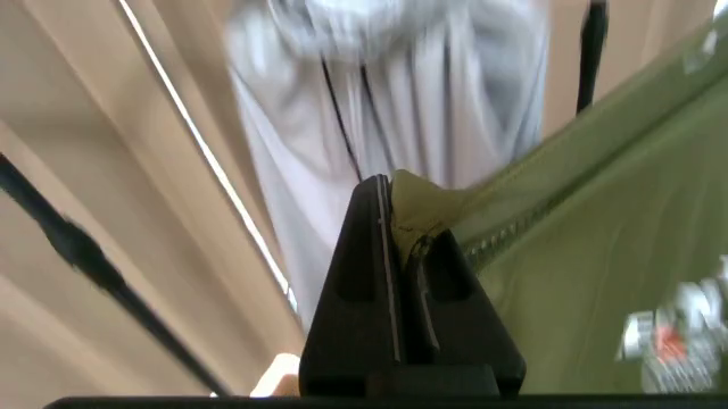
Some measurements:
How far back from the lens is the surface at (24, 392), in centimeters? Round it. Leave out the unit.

74

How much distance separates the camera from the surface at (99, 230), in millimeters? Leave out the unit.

616

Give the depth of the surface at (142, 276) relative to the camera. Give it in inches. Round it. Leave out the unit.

27

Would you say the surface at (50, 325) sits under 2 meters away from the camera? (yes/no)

yes

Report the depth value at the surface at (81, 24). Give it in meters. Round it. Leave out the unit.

0.47

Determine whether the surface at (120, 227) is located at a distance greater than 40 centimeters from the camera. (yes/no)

yes

